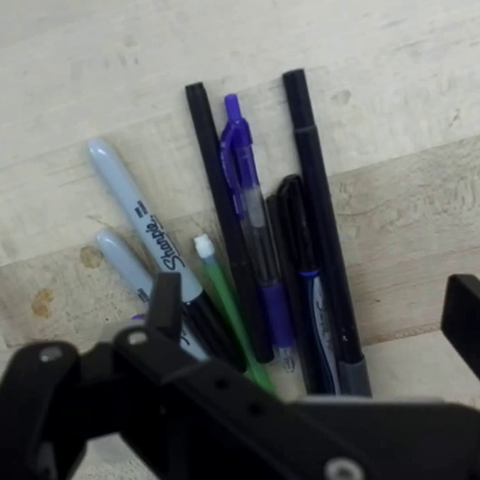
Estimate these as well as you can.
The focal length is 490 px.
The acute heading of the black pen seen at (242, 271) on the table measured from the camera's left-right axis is 77 degrees.
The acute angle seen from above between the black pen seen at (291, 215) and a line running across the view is 79 degrees.
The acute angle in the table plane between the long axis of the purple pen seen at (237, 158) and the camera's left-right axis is 77 degrees.
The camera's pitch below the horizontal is 66 degrees.
